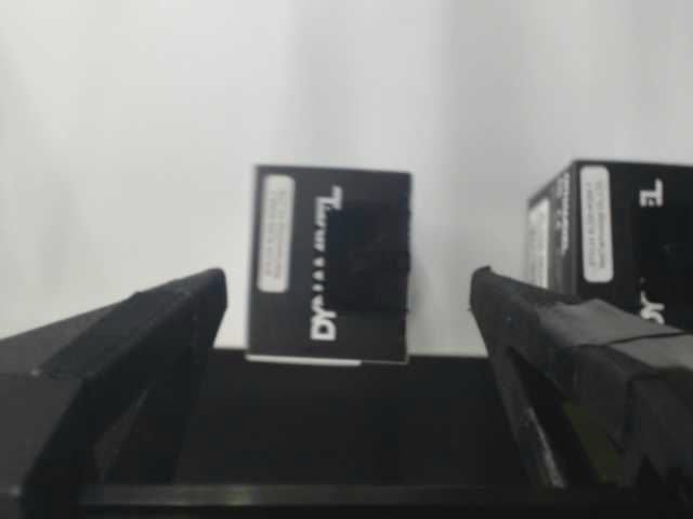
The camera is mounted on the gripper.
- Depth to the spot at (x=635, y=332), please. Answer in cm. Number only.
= 10.8
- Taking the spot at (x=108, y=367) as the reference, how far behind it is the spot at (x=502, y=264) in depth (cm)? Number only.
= 18.1
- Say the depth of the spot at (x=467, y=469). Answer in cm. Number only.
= 27.7
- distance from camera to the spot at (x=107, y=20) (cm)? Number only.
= 28.8
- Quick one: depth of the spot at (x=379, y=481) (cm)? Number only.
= 27.5
